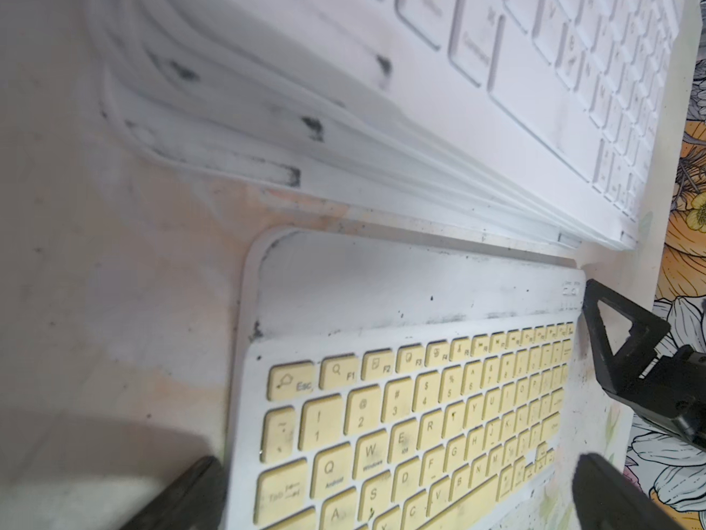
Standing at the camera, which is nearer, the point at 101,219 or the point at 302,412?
the point at 101,219

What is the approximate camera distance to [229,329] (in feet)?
0.324

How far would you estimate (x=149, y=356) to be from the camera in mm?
89

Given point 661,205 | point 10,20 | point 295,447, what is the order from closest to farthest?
point 10,20 < point 295,447 < point 661,205

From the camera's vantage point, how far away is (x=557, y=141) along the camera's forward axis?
11.4cm

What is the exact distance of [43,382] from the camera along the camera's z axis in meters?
0.079

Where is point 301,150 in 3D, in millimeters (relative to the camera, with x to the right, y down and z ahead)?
(-12, -27, 95)

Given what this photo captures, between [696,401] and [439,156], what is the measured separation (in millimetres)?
250

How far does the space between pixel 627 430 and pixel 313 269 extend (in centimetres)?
55.2

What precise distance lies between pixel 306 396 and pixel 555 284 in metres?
0.181

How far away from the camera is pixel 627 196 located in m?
0.171

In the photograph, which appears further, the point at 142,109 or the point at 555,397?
the point at 555,397

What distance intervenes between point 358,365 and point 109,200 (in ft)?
0.257

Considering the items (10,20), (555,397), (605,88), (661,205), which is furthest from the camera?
(661,205)

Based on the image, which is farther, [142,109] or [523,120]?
[523,120]

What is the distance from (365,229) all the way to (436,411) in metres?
0.084

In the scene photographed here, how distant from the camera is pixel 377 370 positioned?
12.8 centimetres

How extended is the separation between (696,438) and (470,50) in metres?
0.270

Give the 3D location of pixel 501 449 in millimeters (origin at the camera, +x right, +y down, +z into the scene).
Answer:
(87, 100, 199)

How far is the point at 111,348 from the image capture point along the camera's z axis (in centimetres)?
8.4

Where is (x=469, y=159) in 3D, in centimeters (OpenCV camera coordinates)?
(3.0, -2.5, 8.9)

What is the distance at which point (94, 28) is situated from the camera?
7.3cm

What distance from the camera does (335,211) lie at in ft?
0.372
